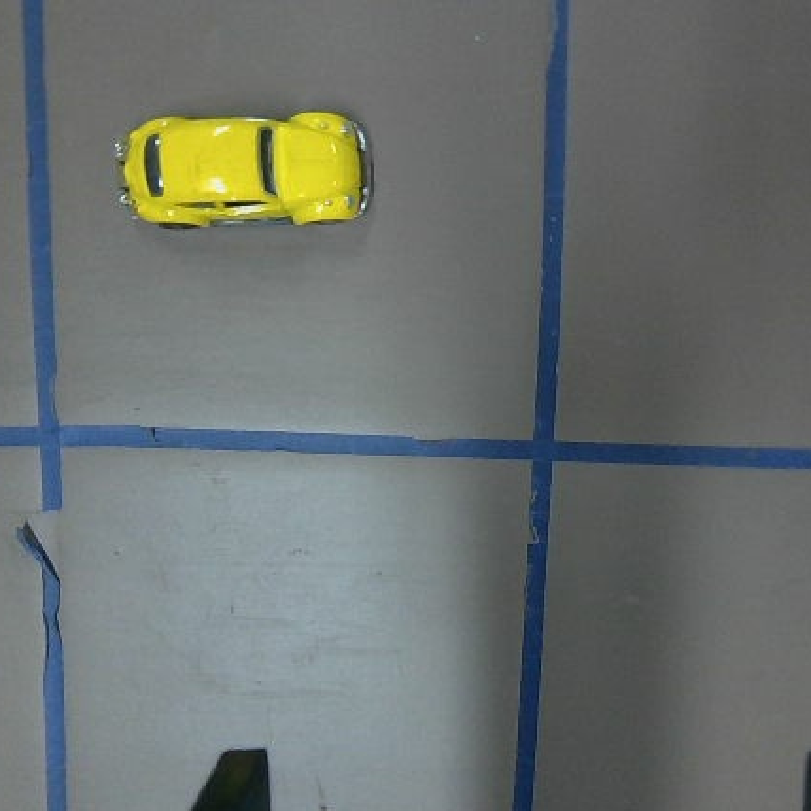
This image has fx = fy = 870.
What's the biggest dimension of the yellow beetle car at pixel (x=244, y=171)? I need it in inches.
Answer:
4.4 in.
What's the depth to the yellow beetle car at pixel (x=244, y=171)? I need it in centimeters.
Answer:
38.4 cm.
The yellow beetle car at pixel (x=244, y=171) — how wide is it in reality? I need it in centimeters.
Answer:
4.3 cm.
